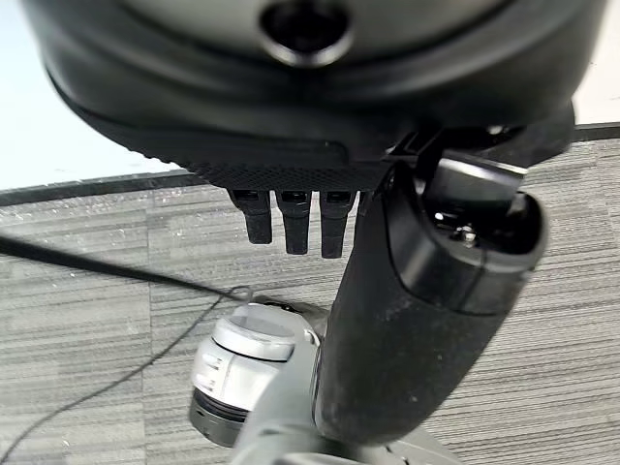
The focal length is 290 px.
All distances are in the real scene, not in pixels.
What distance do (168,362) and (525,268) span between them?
61.1cm

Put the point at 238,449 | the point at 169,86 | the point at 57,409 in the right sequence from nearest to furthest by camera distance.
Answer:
the point at 169,86 < the point at 238,449 < the point at 57,409

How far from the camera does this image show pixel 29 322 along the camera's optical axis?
546mm

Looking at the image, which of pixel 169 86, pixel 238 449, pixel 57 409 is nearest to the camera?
pixel 169 86

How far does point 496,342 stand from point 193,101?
0.626m

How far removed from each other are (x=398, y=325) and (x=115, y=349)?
63.6cm

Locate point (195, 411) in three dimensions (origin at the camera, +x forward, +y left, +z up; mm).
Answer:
(276, 121, -157)

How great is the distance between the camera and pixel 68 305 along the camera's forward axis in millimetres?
550

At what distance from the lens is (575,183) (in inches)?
22.42

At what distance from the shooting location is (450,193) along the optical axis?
0.209 ft

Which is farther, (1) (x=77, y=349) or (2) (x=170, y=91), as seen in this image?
(1) (x=77, y=349)

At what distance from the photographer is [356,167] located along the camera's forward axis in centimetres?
7.6

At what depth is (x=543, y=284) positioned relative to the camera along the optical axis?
54.7 cm

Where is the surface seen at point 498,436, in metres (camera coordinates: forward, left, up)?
(0.516, -0.307, -0.339)

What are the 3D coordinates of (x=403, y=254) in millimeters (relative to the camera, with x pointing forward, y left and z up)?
(67, -18, -2)

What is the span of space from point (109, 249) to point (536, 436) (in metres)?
0.854

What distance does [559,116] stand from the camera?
0.058 metres

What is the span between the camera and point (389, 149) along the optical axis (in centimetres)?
6.1

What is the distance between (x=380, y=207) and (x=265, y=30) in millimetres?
42

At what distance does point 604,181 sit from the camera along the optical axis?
569mm

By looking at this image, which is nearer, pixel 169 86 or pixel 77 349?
pixel 169 86

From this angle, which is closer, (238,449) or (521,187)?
(238,449)
